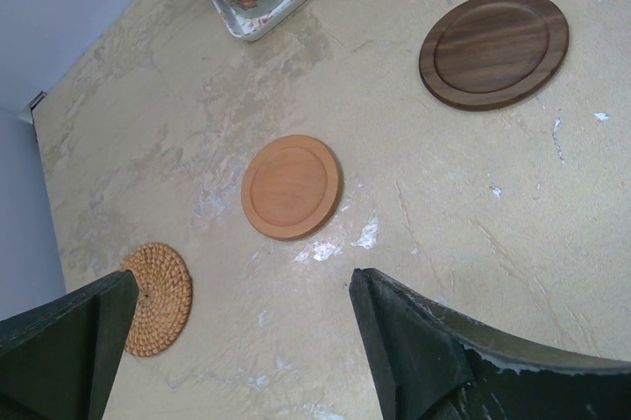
Depth estimate for the woven coaster at pixel x=154, y=262, please. Roughly is fine. Say it as you would aloud.
Answer: Thirty-seven centimetres
Along the gripper's axis, how far is the dark wood coaster at pixel x=495, y=45 ahead of the jaws? Roughly is fine. Say it as you would aloud.
Answer: Eighteen centimetres
Which way, and how far, should the hand shift sideways to be centered on the dark wood coaster at pixel x=495, y=45? Roughly is fine. Say it as you would aloud.
Answer: Right by seventeen centimetres
